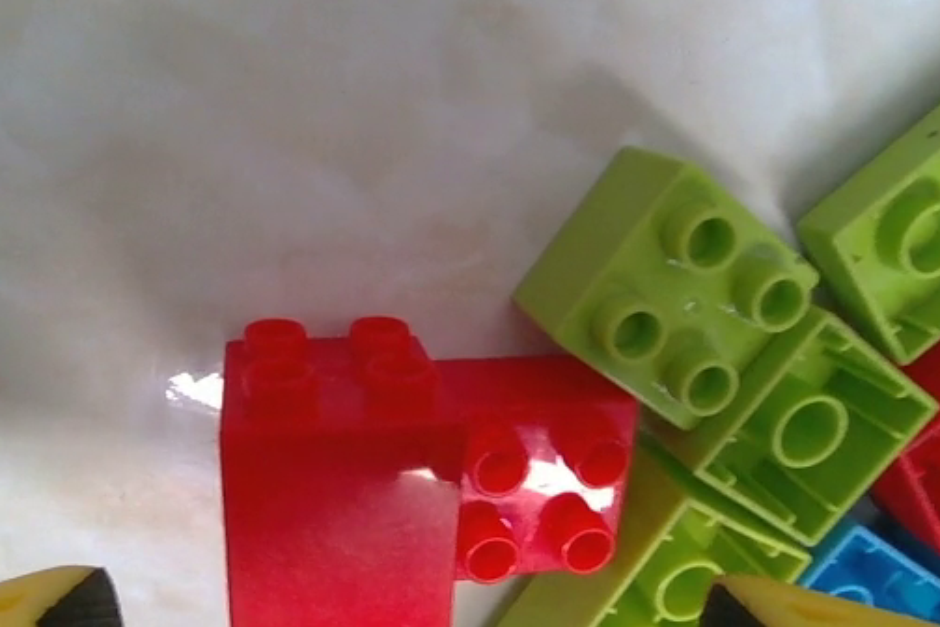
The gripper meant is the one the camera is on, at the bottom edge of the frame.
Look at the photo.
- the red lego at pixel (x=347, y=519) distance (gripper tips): 1.4 cm
